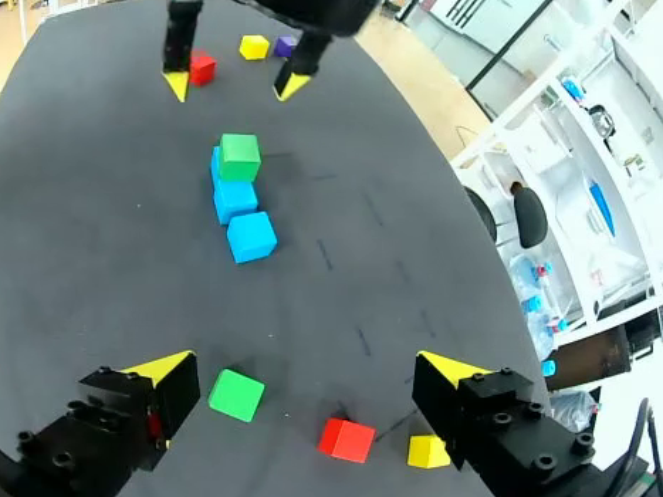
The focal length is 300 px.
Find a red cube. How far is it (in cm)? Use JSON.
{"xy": [347, 439], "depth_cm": 19.2}
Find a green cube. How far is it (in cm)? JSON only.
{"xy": [237, 392], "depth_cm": 18.0}
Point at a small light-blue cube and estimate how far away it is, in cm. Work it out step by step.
Pixel: (253, 239)
Edge pixels: (230, 242), (273, 230)
Apparent span = √((273 − 230)² + (242 − 230)²) = 45 px
Physical span ≈ 3.5 cm
Depth = focal length × physical span ÷ apparent span = 300 × 3.5 ÷ 45 = 23.3 cm
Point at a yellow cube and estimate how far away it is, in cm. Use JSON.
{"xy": [426, 449], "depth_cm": 21.7}
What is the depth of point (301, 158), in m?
0.327
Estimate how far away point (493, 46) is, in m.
2.210
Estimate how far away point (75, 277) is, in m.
0.186
